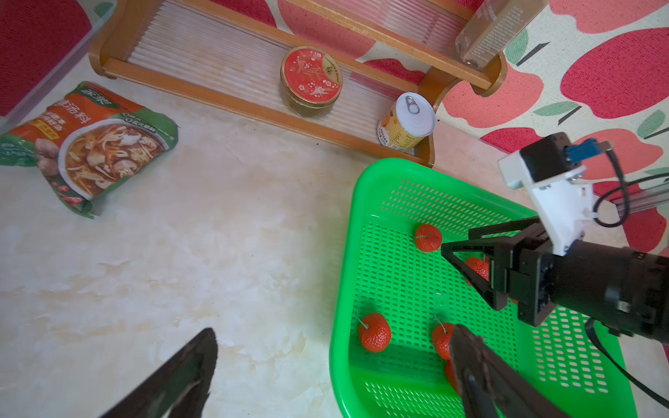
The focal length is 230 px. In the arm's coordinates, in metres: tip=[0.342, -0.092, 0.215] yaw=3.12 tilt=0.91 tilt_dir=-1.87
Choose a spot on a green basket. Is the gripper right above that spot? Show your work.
Green basket: pixel (398, 282)
Where the gripper would land: (273, 320)
Error right in the image ≈ 0.168 m
Error up in the image ≈ 0.043 m
Image right, in the arm's axes = (cos(yaw), sin(yaw)) = (cos(3.12), sin(3.12)) = (-1.000, 0.022)
Image up, in the arm's axes = (-sin(yaw), cos(yaw)) = (-0.022, -1.000)
Move = error right × image right + error up × image up = 0.168 × (-1.000, 0.022) + 0.043 × (-0.022, -1.000) = (-0.169, -0.039) m
New position = tip + move = (0.342, -0.092) + (-0.169, -0.039) = (0.173, -0.131) m
Distance to move = √((-0.169)² + (-0.039)²) = 0.173 m
Lined up (within 0.02 m)? 0.173 ≥ 0.02, so no
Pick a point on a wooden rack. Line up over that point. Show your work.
Wooden rack: pixel (189, 48)
Where the gripper would land: (273, 320)
Error right in the image ≈ -0.161 m
Error up in the image ≈ 0.364 m
Image right, in the arm's axes = (cos(yaw), sin(yaw)) = (cos(3.12), sin(3.12)) = (-1.000, 0.022)
Image up, in the arm's axes = (-sin(yaw), cos(yaw)) = (-0.022, -1.000)
Move = error right × image right + error up × image up = -0.161 × (-1.000, 0.022) + 0.364 × (-0.022, -1.000) = (0.153, -0.368) m
New position = tip + move = (0.342, -0.092) + (0.153, -0.368) = (0.495, -0.460) m
Distance to move = √(0.153² + (-0.368)²) = 0.399 m
Already lined up (within 0.02 m)? 0.399 ≥ 0.02, so no
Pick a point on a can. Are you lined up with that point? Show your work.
Can: pixel (312, 79)
Where the gripper would land: (273, 320)
Error right in the image ≈ 0.025 m
Error up in the image ≈ 0.318 m
Image right, in the arm's axes = (cos(yaw), sin(yaw)) = (cos(3.12), sin(3.12)) = (-1.000, 0.022)
Image up, in the arm's axes = (-sin(yaw), cos(yaw)) = (-0.022, -1.000)
Move = error right × image right + error up × image up = 0.025 × (-1.000, 0.022) + 0.318 × (-0.022, -1.000) = (-0.032, -0.317) m
New position = tip + move = (0.342, -0.092) + (-0.032, -0.317) = (0.310, -0.409) m
Distance to move = √((-0.032)² + (-0.317)²) = 0.319 m
Lined up (within 0.02 m)? 0.319 ≥ 0.02, so no
